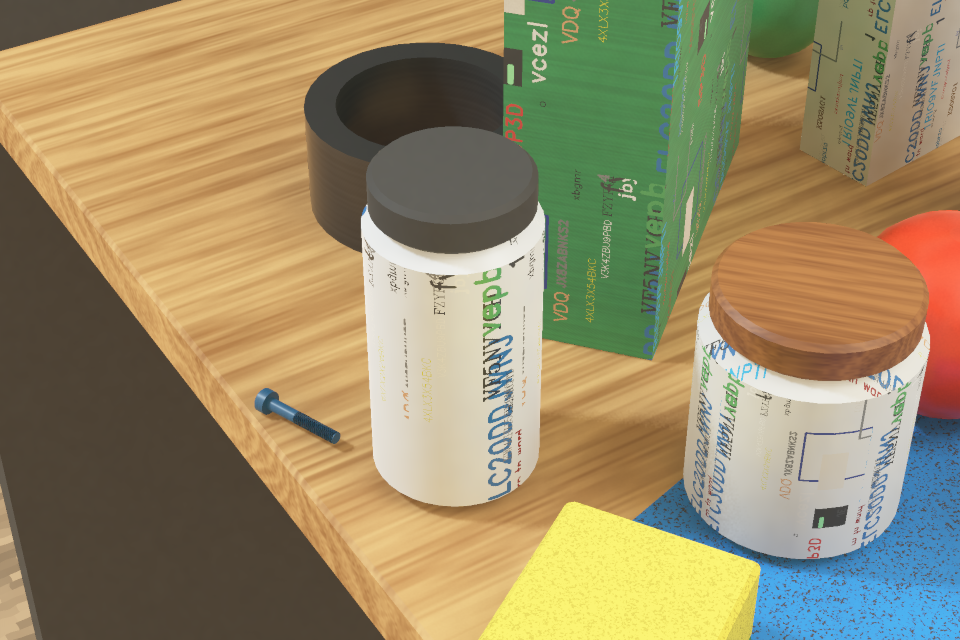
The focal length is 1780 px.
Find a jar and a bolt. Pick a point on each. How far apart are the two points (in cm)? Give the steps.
Jar: at (454, 314), depth ≈ 57.4 cm
Bolt: at (273, 404), depth ≈ 67.0 cm
Gap across the image ≈ 7.7 cm
Depth gap = 67.0 - 57.4 = 9.6 cm
Distance = √(gap across the image² + depth gap²) = √(7.7² + 9.6²) = 12.3 cm
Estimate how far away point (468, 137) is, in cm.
59.1
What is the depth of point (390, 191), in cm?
56.6
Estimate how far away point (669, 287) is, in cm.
70.5
